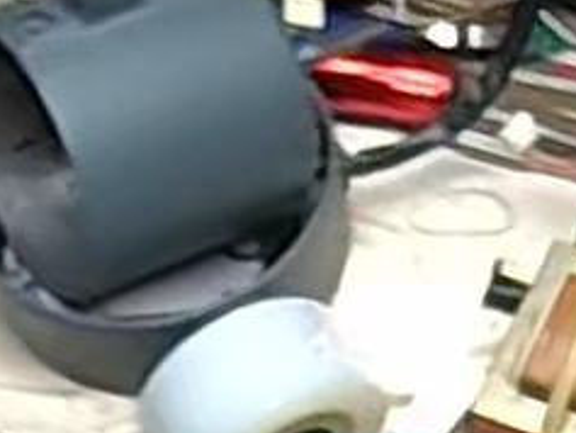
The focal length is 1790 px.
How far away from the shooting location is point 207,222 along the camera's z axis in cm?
50.4

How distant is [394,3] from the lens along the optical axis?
0.584 metres

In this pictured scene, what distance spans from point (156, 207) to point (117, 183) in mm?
16

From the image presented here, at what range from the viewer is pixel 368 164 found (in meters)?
0.528

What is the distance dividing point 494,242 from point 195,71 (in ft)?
0.368

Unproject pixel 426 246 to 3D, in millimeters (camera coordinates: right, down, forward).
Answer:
(41, 9, 537)

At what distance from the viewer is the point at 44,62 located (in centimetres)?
46.1

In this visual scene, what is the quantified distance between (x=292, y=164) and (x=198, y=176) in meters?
0.028

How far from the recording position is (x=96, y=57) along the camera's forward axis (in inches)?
18.31

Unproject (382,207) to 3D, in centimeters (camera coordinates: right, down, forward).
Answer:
(2.9, -0.3, 54.9)

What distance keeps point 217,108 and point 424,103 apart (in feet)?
0.308

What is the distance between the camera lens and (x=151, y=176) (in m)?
0.484

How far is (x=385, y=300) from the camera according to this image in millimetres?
529

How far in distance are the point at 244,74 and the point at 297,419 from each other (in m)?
0.095

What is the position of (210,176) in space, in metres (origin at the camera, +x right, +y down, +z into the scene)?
(-0.021, -0.011, 0.495)

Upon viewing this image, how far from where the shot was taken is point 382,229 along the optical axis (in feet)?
1.779

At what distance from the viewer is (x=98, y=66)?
0.466m
